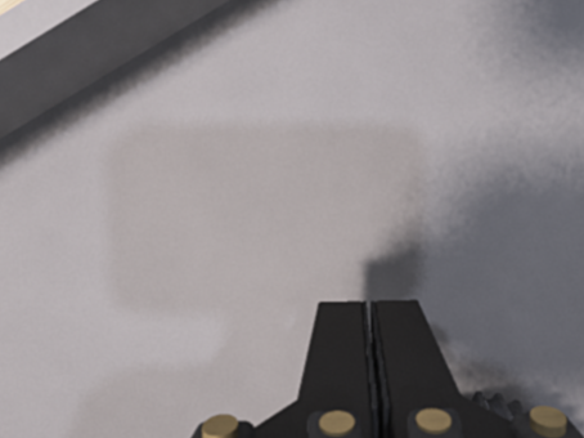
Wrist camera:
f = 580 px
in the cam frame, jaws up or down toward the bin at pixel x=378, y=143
Up.
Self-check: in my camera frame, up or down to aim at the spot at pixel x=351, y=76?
Up.
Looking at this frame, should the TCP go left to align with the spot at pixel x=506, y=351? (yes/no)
No.
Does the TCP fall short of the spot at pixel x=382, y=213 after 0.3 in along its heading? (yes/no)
Yes.
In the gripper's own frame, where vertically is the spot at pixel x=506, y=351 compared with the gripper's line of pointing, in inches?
0.5 in down.
